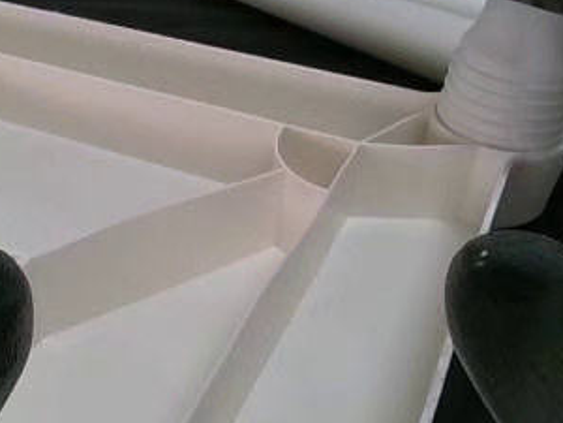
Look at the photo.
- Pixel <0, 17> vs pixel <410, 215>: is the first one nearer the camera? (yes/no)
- No.
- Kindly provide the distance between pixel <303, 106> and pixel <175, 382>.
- ~5.8 inches.
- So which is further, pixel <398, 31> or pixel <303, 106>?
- Pixel <398, 31>.
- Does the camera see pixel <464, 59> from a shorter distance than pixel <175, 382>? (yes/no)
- No.
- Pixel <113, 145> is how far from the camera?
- ~12.4 inches.
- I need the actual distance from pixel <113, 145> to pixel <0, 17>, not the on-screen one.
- ~3.9 inches.
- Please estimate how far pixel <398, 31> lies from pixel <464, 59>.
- ~4.3 inches.
